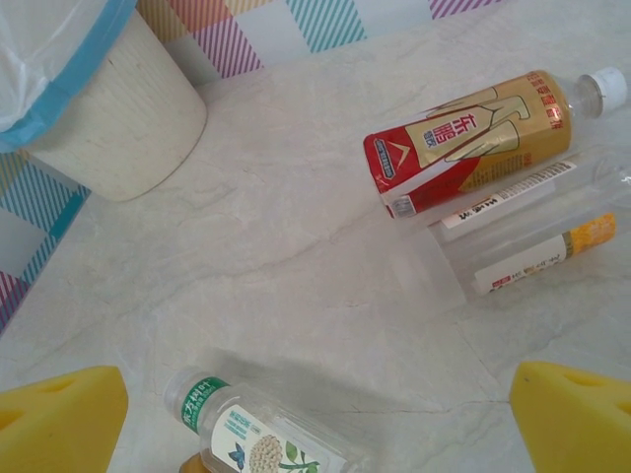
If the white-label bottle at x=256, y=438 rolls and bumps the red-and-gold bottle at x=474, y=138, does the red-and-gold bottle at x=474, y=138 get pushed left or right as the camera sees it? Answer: right
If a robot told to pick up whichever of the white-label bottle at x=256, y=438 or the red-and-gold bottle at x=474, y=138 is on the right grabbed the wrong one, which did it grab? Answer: the white-label bottle
